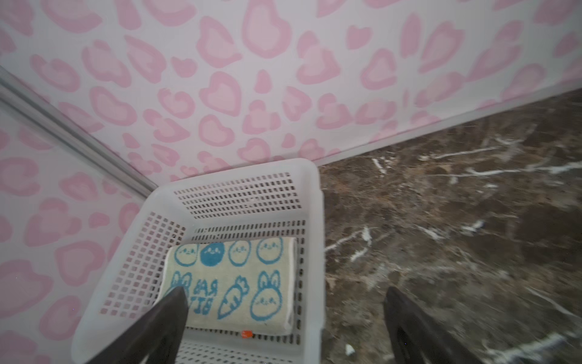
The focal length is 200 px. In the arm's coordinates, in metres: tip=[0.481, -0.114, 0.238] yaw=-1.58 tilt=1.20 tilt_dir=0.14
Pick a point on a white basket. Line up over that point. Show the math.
White basket: pixel (316, 220)
Spot straight below the gripper: (344, 342)
Gap right in the picture ~ 0.000 m
Gap up in the picture ~ 0.104 m
Picture right, in the arm's axes = (cos(yaw), sin(yaw)) = (cos(-1.58), sin(-1.58)) = (-0.009, -1.000)
Picture up, in the arm's axes = (-sin(yaw), cos(yaw)) = (1.000, -0.009)
Move = gap right * picture right + gap up * picture up = 0.000 * (-0.009, -1.000) + 0.104 * (1.000, -0.009) = (0.104, -0.001) m
Goal = tip + move = (0.481, -0.114) + (0.104, -0.001) = (0.585, -0.115) m
Distance to move = sqrt(0.104**2 + (-0.001)**2) = 0.104 m
Lined up before moving (within 0.02 m)? 0.104 >= 0.02, so no
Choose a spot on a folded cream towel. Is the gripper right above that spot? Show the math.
Folded cream towel: pixel (232, 284)
Spot straight below the gripper: (344, 342)
Gap right in the picture ~ -0.163 m
Gap up in the picture ~ 0.078 m
Picture right, in the arm's axes = (cos(yaw), sin(yaw)) = (cos(-1.58), sin(-1.58)) = (-0.009, -1.000)
Picture up, in the arm's axes = (-sin(yaw), cos(yaw)) = (1.000, -0.009)
Move = gap right * picture right + gap up * picture up = -0.163 * (-0.009, -1.000) + 0.078 * (1.000, -0.009) = (0.079, 0.162) m
Goal = tip + move = (0.481, -0.114) + (0.079, 0.162) = (0.560, 0.048) m
Distance to move = sqrt(0.079**2 + 0.162**2) = 0.180 m
Lined up (within 0.02 m)? 0.180 >= 0.02, so no
